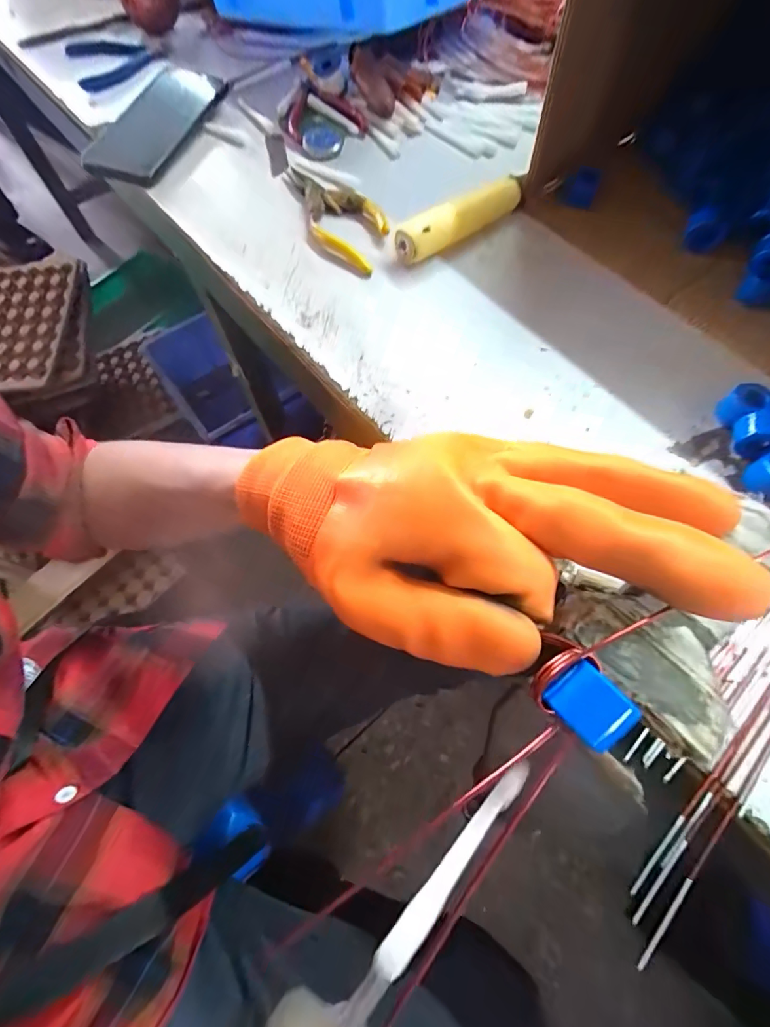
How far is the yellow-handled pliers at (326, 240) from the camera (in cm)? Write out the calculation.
Edges: (287, 170), (388, 235)
Real span across the view ≈ 10.5 cm
Span in the image = √((388 - 287)² + (235 - 170)²) = 120 px
Focal length ≈ 430 px
Depth = focal length · real span / span in the image = 430 · 10.5 / 120 = 37.6 cm
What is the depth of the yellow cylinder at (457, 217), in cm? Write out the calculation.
Edges: (395, 251), (521, 190)
Real span across the view ≈ 11.4 cm
Span in the image = √((521 - 395)² + (251 - 190)²) = 140 px
Depth = focal length · real span / span in the image = 430 · 11.4 / 140 = 35.0 cm
